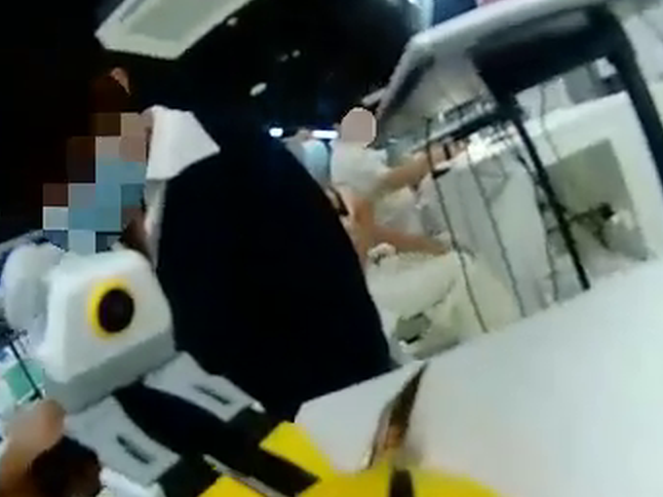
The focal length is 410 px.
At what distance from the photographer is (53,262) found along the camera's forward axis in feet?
0.584

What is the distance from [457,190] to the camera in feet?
5.082

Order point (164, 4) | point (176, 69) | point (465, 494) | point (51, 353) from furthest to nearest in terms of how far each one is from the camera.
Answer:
point (176, 69)
point (164, 4)
point (51, 353)
point (465, 494)

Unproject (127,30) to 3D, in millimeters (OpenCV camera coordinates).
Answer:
(-1391, -1442, 2177)

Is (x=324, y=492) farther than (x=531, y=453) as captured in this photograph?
No

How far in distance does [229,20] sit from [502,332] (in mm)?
3479

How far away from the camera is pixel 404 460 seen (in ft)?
0.537

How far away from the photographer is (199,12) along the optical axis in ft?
8.187

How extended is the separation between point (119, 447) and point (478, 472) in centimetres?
15.1

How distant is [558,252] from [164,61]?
3.239m

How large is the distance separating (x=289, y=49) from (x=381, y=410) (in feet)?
14.997

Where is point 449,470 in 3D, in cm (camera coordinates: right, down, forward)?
(4.5, 9.0, 14.2)

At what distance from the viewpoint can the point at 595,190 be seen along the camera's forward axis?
1626 millimetres

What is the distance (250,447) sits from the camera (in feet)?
0.538

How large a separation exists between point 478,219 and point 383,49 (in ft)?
12.815

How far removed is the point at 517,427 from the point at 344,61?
5.346 metres

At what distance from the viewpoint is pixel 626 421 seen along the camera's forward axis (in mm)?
108

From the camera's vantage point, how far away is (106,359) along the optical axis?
169 mm

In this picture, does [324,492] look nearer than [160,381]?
Yes

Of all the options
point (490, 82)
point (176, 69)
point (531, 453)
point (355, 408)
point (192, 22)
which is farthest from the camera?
point (176, 69)

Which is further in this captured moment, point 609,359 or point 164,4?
point 164,4

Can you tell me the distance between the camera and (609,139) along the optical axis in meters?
1.376

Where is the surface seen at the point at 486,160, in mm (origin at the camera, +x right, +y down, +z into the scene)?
(578, -346, 1460)
